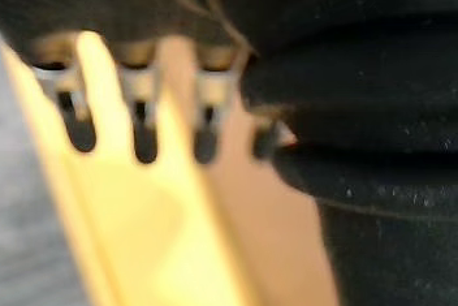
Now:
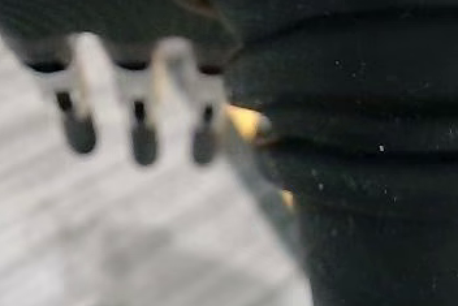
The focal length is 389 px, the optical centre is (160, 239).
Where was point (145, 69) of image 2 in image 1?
on the gripper
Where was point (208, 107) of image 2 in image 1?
on the gripper
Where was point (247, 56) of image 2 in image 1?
on the gripper
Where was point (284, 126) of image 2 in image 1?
on the gripper
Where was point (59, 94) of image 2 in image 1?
on the gripper
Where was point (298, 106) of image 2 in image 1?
on the gripper
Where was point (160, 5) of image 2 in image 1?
on the gripper
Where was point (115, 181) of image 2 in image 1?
out of view
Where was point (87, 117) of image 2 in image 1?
on the gripper
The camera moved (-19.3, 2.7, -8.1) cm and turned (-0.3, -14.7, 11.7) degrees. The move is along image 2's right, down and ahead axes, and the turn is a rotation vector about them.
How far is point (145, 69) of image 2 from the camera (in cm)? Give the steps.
Match in image 1: it moves with the camera, so can't triangulate
Depth by eye ≈ 11.6 cm
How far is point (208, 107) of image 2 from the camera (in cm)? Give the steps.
Match in image 1: it moves with the camera, so can't triangulate
Depth by eye ≈ 13.9 cm
